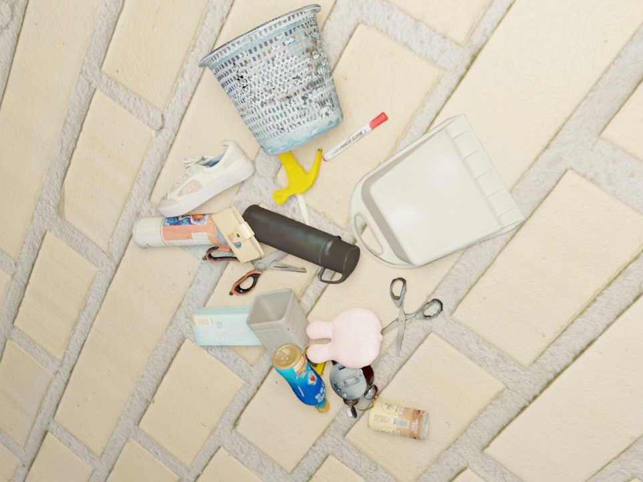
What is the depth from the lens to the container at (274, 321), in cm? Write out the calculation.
Edges: (273, 291), (273, 352)
True size across the view ≈ 12.6 cm
Size in the image = 352 − 291 = 61 px
Focal length ≈ 610 px
Distance from the camera = focal length × true size ÷ size in the image = 610 × 12.6 ÷ 61 = 126.0 cm
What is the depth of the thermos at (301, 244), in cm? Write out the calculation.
Edges: (242, 214), (354, 270)
True size across the view ≈ 24.1 cm
Size in the image = √((354 − 242)² + (270 − 214)²) = 125 px
Distance from the camera = focal length × true size ÷ size in the image = 610 × 24.1 ÷ 125 = 117.6 cm
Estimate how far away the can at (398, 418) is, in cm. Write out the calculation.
Edges: (368, 414), (428, 426)
True size across the view ≈ 12.5 cm
Size in the image = √((428 − 368)² + (426 − 414)²) = 61 px
Distance from the camera = focal length × true size ÷ size in the image = 610 × 12.5 ÷ 61 = 125.0 cm
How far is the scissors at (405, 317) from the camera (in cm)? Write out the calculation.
Edges: (395, 348), (442, 302)
True size across the view ≈ 12.9 cm
Size in the image = √((442 − 395)² + (348 − 302)²) = 66 px
Distance from the camera = focal length × true size ÷ size in the image = 610 × 12.9 ÷ 66 = 119.2 cm
